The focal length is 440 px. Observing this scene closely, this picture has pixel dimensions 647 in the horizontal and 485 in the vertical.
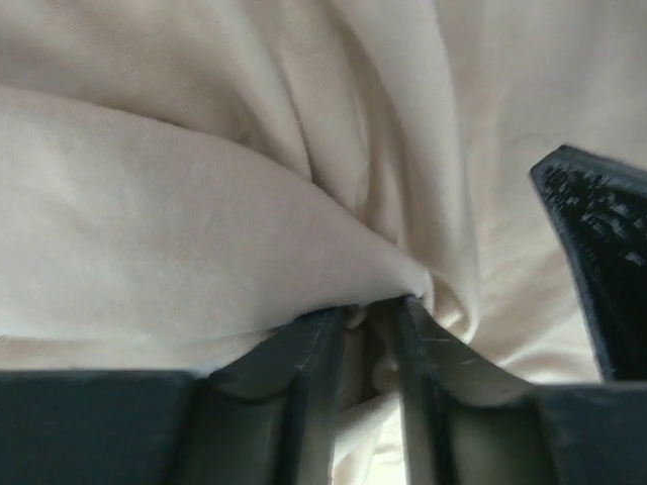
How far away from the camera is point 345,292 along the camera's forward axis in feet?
0.409

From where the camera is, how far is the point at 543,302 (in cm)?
18.7

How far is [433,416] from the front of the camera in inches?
2.40

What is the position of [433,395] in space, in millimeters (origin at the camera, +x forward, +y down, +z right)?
(63, 23, 16)

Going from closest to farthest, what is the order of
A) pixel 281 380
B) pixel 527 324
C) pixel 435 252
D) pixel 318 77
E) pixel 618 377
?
1. pixel 281 380
2. pixel 618 377
3. pixel 318 77
4. pixel 435 252
5. pixel 527 324

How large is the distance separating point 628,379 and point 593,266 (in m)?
0.029

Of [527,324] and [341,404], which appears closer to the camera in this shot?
[341,404]

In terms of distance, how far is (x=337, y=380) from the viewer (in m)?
0.128

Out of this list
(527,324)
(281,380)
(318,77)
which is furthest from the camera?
(527,324)

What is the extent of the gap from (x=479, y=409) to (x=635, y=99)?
6.34 inches

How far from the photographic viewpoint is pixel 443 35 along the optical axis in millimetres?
126

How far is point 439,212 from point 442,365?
77mm

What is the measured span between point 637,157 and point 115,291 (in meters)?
0.189

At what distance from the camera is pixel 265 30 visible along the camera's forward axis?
115mm

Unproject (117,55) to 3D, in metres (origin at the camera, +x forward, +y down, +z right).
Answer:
(0.112, -0.046, -0.051)

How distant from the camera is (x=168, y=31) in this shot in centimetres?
11.2

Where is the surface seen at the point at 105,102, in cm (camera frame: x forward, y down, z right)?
(11.7, -3.6, -5.6)

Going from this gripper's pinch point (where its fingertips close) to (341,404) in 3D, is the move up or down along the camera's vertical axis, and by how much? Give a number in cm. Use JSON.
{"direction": "down", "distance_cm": 3.2}

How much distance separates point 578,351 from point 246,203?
185 millimetres

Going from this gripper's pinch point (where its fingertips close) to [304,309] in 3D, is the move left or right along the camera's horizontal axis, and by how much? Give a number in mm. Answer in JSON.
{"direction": "left", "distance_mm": 20}

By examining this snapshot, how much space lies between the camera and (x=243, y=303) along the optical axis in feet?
0.399

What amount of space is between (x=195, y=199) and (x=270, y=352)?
4.7 centimetres

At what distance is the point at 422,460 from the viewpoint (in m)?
0.075

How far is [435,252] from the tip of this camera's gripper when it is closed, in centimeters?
3.1

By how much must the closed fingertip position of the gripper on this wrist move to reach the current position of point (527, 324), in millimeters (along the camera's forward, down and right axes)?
(42, 18, 78)

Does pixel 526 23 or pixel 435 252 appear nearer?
pixel 526 23

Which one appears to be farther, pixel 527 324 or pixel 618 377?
pixel 527 324
